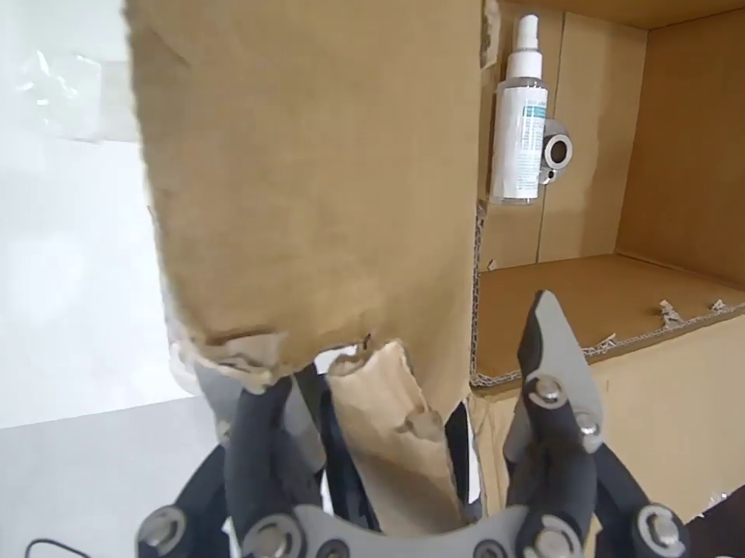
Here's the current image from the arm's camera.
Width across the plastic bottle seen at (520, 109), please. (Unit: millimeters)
38 mm
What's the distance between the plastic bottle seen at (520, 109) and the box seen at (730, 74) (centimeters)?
18.8 cm
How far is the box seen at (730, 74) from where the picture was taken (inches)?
11.4 in
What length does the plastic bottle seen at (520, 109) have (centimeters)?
14.0 cm
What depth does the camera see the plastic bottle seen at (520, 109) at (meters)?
0.282 m
